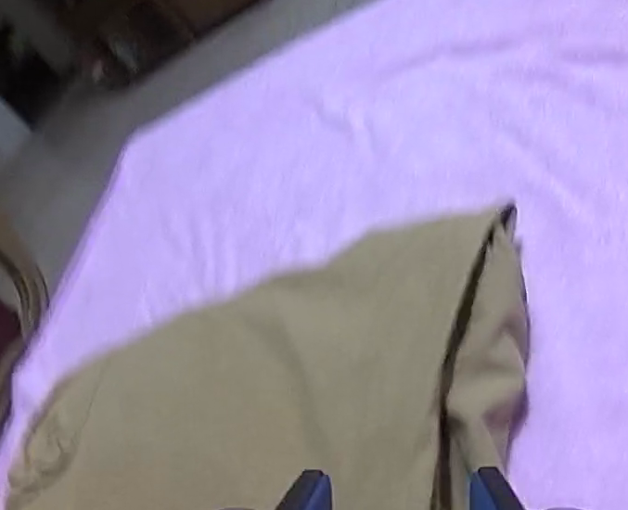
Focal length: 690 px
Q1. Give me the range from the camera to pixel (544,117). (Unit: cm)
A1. 34.8 cm.

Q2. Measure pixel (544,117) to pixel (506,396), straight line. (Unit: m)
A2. 0.181 m.

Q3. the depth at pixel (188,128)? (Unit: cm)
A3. 67.4 cm.

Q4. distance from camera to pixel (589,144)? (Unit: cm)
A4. 31.3 cm.

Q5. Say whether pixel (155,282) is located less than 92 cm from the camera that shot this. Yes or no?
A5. Yes.

